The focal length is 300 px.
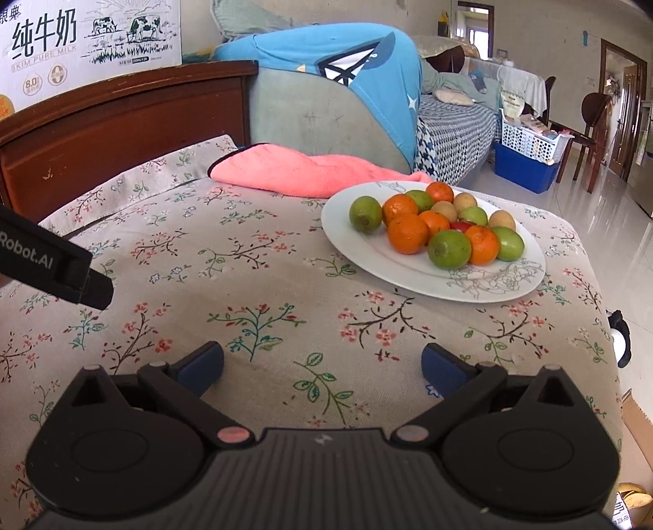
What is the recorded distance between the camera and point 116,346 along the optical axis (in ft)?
0.520

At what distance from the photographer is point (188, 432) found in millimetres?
54

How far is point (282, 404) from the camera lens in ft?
0.448

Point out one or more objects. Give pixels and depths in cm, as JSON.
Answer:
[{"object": "white plate", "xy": [367, 261], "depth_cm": 21.0}]

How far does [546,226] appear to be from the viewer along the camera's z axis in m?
0.305

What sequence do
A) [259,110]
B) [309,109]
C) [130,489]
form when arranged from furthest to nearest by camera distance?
1. [259,110]
2. [309,109]
3. [130,489]

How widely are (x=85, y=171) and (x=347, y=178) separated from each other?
0.356m

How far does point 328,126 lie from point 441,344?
42.3 centimetres

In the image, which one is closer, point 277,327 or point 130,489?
point 130,489

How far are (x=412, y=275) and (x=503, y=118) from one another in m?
1.749

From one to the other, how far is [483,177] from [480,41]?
3574 millimetres

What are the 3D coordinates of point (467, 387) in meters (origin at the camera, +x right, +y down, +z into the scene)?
(0.039, 0.031, 0.072)

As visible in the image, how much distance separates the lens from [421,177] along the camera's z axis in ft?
1.156

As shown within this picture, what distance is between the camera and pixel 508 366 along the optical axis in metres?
0.149

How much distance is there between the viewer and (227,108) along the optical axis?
0.480 metres

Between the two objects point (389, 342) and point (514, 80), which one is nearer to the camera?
point (389, 342)

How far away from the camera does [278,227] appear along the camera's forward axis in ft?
0.886

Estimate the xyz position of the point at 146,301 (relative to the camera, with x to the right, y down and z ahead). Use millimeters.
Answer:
(-126, 19, 193)
